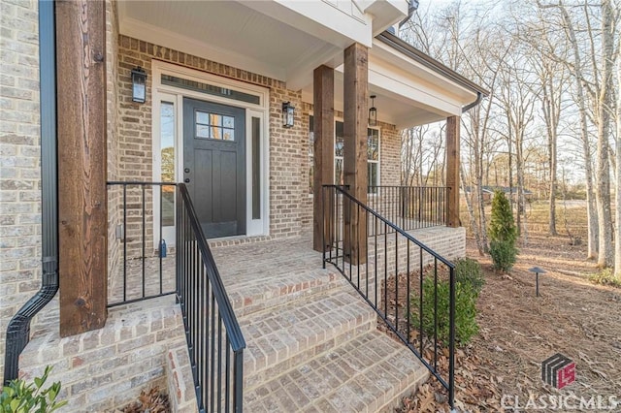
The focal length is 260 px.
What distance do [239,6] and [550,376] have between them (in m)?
4.55

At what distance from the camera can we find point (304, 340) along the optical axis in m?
1.95

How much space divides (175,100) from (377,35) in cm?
275

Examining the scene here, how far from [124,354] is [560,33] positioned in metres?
10.7

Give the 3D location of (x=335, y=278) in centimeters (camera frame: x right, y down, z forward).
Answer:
(26, 76, 276)

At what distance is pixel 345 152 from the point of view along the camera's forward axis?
3.12 meters

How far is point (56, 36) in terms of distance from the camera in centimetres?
148

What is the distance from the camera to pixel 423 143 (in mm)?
13312

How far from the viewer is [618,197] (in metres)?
5.11

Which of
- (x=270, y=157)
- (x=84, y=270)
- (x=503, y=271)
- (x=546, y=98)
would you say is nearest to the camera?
(x=84, y=270)

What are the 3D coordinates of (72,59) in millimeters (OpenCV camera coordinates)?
(-1350, -833, 1492)

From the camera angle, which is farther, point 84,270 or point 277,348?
point 277,348

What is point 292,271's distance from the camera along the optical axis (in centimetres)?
277

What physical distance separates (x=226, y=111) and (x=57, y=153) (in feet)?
8.67

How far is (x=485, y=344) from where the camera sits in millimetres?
2730

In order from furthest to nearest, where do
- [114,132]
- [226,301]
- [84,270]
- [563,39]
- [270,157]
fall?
[563,39], [270,157], [114,132], [84,270], [226,301]

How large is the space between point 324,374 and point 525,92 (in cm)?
1200

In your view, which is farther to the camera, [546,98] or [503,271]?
[546,98]

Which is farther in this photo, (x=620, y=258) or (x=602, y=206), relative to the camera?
(x=602, y=206)

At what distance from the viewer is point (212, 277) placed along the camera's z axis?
126cm

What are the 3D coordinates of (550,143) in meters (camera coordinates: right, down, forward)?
(8.79, -2.29, 9.64)

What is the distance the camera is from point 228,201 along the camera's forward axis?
3.97 m

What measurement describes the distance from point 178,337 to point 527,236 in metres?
12.5
